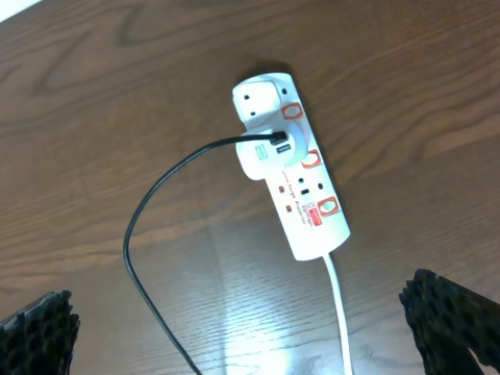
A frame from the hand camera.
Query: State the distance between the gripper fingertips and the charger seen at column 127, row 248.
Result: roughly 36 cm
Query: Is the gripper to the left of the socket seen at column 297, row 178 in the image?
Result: yes
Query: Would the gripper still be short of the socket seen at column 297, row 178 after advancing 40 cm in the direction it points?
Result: no
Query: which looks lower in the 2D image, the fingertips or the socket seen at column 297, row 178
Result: the fingertips
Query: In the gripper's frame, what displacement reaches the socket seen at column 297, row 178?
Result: 7 cm right, 7 cm down, 26 cm forward
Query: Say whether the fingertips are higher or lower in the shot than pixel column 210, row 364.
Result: higher
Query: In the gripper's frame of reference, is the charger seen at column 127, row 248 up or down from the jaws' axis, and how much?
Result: 18 cm down
